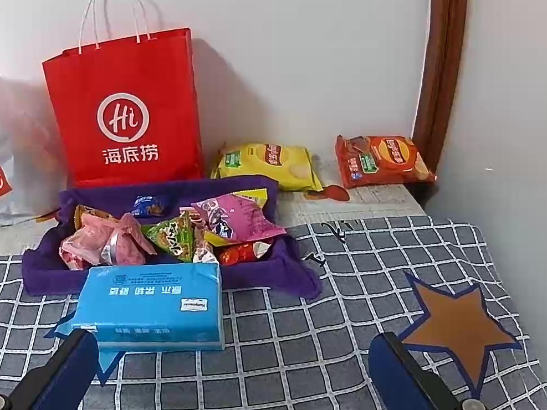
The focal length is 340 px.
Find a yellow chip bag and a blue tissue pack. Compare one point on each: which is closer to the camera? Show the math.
Yellow chip bag: at (289, 165), depth ≈ 58.4 cm
Blue tissue pack: at (148, 307), depth ≈ 33.1 cm
Comparison: 33.1 < 58.4
Answer: blue tissue pack
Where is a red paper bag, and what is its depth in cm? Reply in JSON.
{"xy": [123, 97], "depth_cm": 46.3}
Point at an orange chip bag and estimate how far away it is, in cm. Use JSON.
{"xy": [366, 160], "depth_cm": 59.4}
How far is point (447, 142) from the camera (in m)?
0.58
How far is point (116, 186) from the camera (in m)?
0.55
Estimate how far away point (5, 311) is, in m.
0.38
